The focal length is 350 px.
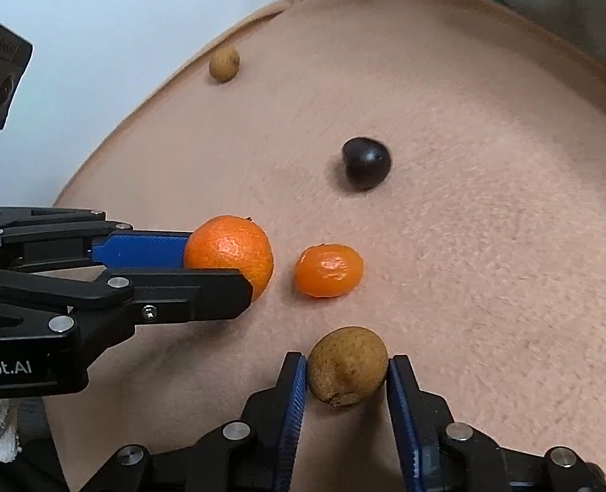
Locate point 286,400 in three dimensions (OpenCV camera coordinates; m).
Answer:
(-0.005, 0.043, 0.092)

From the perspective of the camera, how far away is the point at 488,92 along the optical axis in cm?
15.9

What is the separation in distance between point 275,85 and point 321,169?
9.1cm

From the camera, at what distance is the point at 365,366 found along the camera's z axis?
10.8 cm

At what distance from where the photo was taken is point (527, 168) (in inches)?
5.37

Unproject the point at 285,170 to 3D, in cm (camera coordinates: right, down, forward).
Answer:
(-1.0, -4.2, 19.3)

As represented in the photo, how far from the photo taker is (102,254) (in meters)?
0.136

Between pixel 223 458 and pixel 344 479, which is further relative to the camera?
pixel 344 479

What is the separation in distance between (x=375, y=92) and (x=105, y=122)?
0.804ft

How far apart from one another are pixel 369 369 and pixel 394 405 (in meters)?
0.015

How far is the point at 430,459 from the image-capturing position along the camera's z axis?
0.065 m

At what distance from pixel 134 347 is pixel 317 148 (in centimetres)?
15.7

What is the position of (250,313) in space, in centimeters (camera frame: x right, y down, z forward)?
(-2.6, 3.2, 16.7)

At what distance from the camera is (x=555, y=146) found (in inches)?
5.27

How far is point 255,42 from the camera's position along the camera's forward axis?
0.267 metres

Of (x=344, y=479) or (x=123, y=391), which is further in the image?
(x=123, y=391)

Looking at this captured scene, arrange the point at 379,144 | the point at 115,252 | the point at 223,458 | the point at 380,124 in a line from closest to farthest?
1. the point at 223,458
2. the point at 115,252
3. the point at 379,144
4. the point at 380,124

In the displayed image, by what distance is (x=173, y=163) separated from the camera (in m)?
0.240

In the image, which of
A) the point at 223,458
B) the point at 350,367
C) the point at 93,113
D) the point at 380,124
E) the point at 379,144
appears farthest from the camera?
the point at 93,113

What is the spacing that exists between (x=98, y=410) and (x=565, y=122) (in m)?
0.322

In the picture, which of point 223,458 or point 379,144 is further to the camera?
point 379,144

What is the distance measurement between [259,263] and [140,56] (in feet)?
0.806

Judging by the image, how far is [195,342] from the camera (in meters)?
0.174
